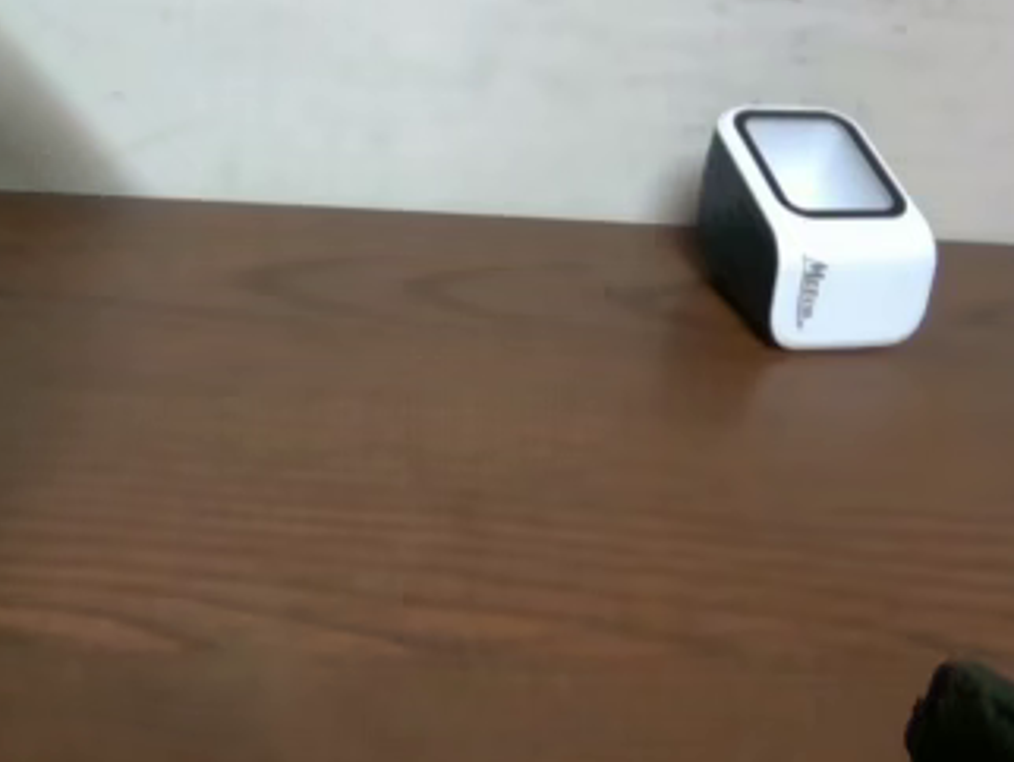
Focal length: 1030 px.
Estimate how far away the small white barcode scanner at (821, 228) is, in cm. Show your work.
Actual size ≈ 11.3 cm
Edges: (700, 228), (927, 228)
Size in the image = 927 - 700 = 227 px
Depth = focal length * actual size / size in the image = 1030 * 11.3 / 227 = 51.3 cm
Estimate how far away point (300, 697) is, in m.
0.306
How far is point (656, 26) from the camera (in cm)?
57.2
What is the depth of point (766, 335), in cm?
51.4
